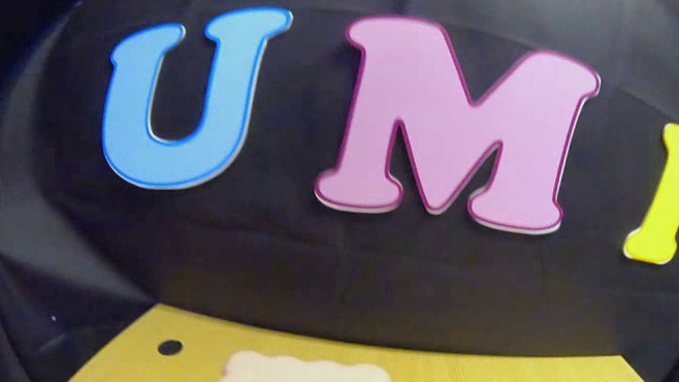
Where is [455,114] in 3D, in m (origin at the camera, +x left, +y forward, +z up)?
(-0.138, 0.393, 0.115)

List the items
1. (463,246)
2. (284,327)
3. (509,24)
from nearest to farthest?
(509,24), (463,246), (284,327)

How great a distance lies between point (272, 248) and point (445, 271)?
0.884ft

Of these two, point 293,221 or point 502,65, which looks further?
point 293,221

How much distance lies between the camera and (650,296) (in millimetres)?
410

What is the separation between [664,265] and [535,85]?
0.480 metres

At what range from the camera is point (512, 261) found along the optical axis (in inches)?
17.58

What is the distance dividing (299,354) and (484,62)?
604 millimetres

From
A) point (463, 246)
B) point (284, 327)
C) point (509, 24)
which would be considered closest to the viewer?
point (509, 24)

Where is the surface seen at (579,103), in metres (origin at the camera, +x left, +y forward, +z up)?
(-0.309, 0.358, 0.159)

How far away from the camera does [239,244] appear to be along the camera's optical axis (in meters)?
0.504

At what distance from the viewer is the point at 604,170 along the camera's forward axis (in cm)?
37.8

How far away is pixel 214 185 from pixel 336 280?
253 millimetres

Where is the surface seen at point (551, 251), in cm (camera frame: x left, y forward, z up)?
(-32.9, 43.0, -9.9)

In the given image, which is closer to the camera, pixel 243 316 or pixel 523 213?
pixel 523 213

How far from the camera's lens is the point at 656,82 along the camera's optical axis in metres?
0.321

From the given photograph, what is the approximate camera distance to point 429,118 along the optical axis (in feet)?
1.310

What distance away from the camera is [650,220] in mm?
376

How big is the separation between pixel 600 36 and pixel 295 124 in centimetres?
45.6

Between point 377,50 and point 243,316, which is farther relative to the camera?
point 243,316

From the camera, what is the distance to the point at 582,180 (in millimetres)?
388

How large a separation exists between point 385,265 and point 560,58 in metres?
0.432

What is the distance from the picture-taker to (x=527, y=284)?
0.455 m
